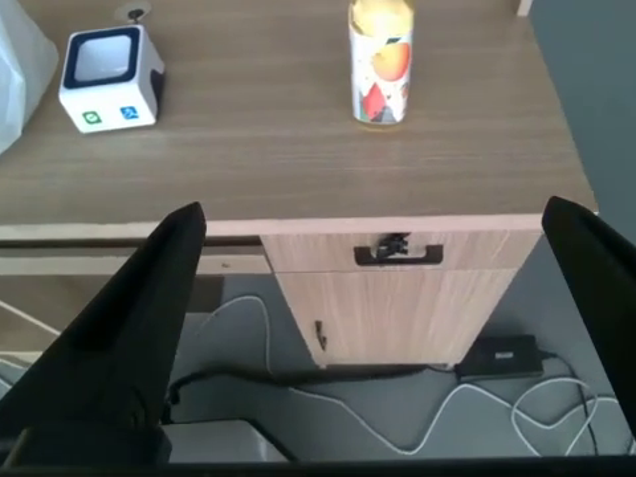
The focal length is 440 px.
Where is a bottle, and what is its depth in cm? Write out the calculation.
Position in the image: (390, 85)
Edges: (353, 63), (410, 63)
Apparent size = 410 − 353 = 57 px
Physical size ≈ 5.6 cm
Depth = focal length × physical size / apparent size = 440 × 5.6 / 57 = 43.2 cm
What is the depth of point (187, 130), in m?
0.525
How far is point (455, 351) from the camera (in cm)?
89.4
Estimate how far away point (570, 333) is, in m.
1.118
